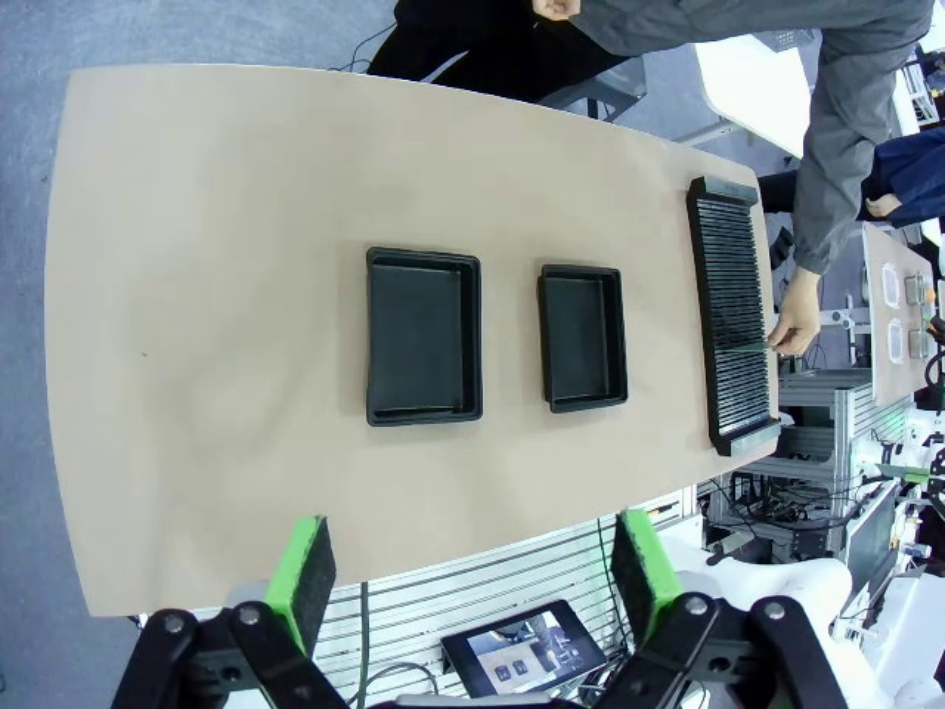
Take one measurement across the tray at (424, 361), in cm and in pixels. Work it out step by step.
Real size ≈ 12.8 cm
Opposite edges: (369, 336), (480, 336)
Size in the image = 480 - 369 = 111 px
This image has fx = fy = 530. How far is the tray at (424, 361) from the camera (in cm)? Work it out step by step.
Distance = focal length × real size / size in the image = 530 × 12.8 / 111 = 61.1 cm
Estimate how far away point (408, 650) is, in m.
0.740
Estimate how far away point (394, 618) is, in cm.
73.3
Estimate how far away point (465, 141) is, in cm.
63.9
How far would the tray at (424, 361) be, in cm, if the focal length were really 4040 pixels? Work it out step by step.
Distance = focal length × real size / size in the image = 4040 × 12.8 / 111 = 465.9 cm
